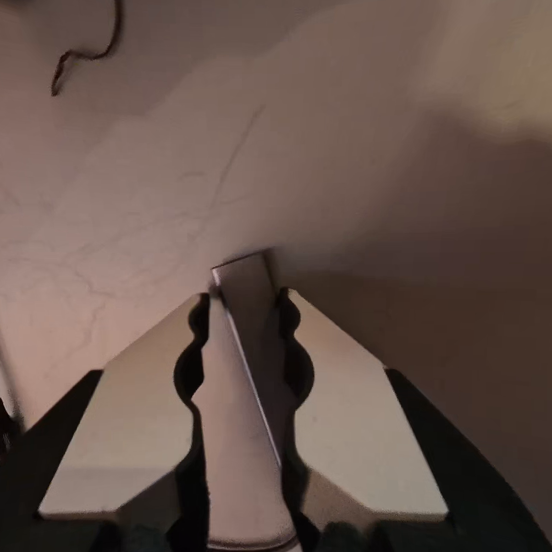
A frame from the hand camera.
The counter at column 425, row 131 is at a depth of 5.7 inches.
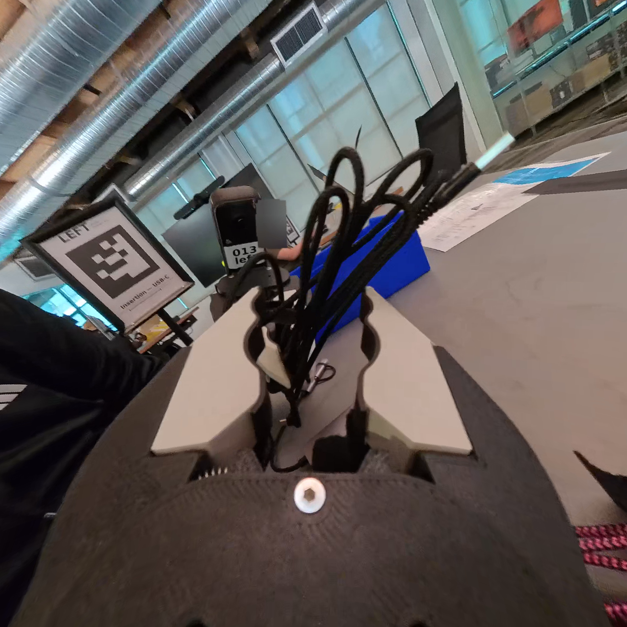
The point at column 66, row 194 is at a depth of 125.8 inches.
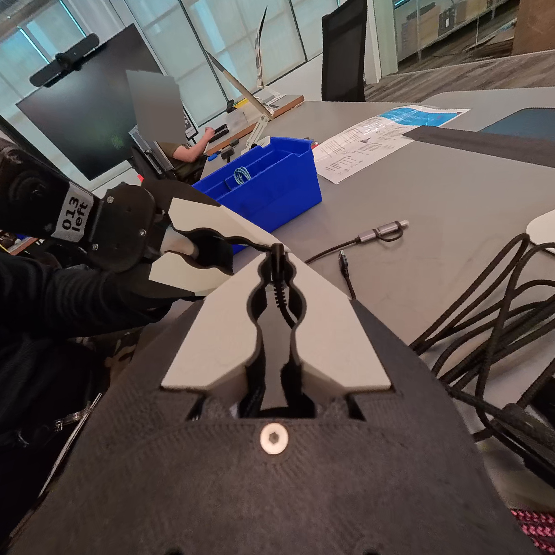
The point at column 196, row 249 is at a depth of 8.5 inches.
